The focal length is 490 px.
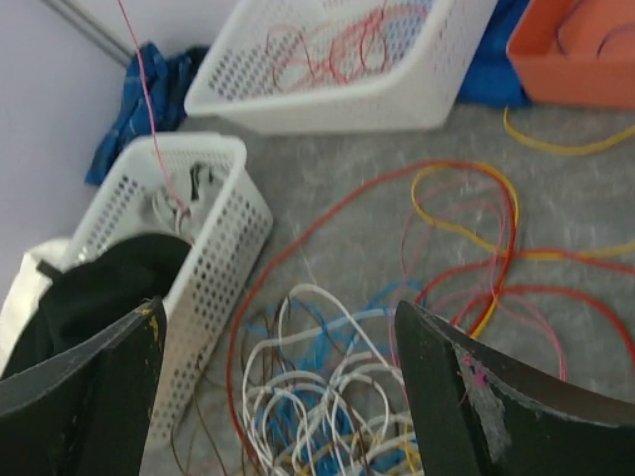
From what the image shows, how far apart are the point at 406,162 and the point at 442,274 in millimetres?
131

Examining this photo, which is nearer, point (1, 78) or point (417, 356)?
point (417, 356)

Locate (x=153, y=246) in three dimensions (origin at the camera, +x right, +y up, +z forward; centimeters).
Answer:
(-17.3, -0.9, 50.6)

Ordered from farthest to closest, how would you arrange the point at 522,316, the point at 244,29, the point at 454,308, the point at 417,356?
the point at 244,29, the point at 454,308, the point at 522,316, the point at 417,356

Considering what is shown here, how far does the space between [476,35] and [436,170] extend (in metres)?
0.12

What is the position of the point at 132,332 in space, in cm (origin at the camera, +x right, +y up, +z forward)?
(-4.4, -2.3, 11.3)

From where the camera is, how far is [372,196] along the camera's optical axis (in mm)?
487

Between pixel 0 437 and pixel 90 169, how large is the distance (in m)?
0.86

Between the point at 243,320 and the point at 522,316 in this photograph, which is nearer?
the point at 522,316

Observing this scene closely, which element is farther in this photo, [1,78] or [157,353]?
[1,78]

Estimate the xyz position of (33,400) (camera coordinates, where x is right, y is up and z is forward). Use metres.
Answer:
(-0.045, -0.026, 0.074)

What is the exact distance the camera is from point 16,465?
63mm

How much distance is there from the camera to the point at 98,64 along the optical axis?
884 mm

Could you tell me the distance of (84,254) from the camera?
0.60 meters

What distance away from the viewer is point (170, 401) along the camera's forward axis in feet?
1.54

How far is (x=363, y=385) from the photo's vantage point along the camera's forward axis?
39.5 cm

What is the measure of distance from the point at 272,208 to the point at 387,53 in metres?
0.21

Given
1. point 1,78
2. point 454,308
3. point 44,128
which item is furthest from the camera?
point 44,128

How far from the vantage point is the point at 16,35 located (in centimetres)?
77.4

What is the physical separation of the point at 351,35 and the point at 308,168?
0.18m

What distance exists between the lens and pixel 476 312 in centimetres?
37.2

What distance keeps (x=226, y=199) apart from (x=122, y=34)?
0.61 m

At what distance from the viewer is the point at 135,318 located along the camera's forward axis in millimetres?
124
